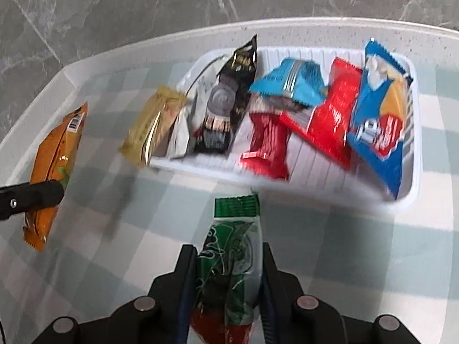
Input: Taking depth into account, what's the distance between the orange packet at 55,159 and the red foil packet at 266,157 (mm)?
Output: 179 millimeters
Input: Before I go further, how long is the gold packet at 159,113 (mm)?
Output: 83 millimeters
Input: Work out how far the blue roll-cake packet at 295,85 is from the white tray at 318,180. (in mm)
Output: 82 millimeters
